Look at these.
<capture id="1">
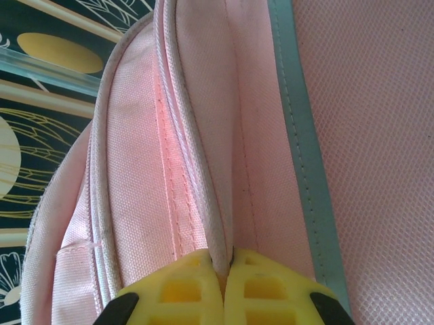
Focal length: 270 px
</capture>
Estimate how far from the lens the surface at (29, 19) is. The surface at (29, 19) appears at a camera distance of 0.504 m.
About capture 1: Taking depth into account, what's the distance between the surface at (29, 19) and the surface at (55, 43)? Straight-line distance, the surface at (29, 19) to the surface at (55, 43): 0.072 m.
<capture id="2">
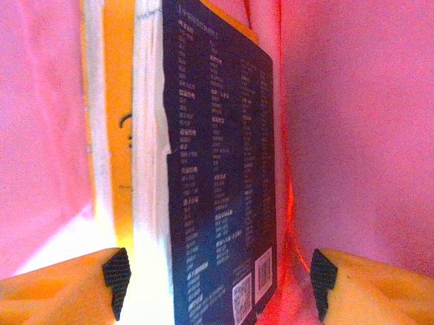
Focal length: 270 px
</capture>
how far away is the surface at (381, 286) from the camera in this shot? The surface at (381, 286) sits 0.070 m from the camera.
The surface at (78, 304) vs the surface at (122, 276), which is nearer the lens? From the camera's viewpoint, the closer of the surface at (78, 304) and the surface at (122, 276) is the surface at (78, 304).
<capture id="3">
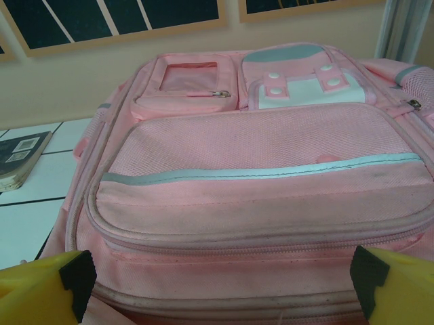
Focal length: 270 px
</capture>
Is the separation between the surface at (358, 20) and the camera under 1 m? Yes
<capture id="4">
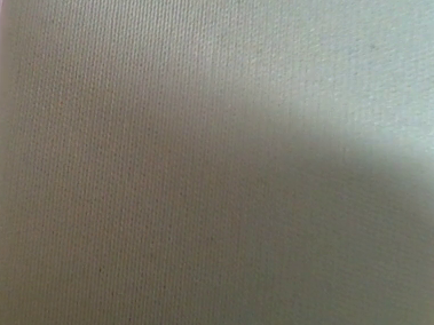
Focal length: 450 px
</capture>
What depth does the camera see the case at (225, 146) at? In camera coordinates, the case at (225, 146) has a depth of 0.056 m.
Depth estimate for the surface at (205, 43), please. Along the camera's viewing axis, the surface at (205, 43) is 0.055 m out.
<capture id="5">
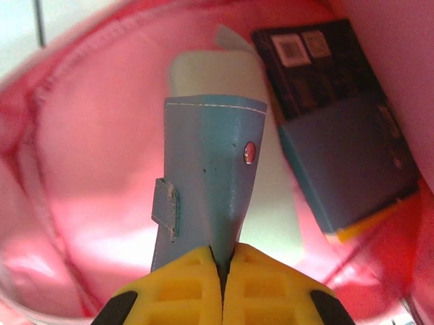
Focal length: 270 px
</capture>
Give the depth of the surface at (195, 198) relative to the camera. From the lens, the surface at (195, 198) is about 0.092 m away.
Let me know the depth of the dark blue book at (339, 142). From the viewpoint of this photo, the dark blue book at (339, 142) is 0.222 m away.
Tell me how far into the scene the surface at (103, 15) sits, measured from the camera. Relative to the camera, the surface at (103, 15) sits at a depth of 0.212 m.
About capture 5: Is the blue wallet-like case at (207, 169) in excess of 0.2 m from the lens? No
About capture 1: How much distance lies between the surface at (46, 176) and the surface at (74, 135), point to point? As the crow flies, the surface at (46, 176) to the surface at (74, 135) is 0.132 m.
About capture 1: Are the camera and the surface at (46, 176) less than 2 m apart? Yes
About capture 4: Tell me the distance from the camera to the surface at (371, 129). The surface at (371, 129) appears at a camera distance of 0.058 m.
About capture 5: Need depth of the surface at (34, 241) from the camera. The range from the camera to the surface at (34, 241) is 0.161 m.
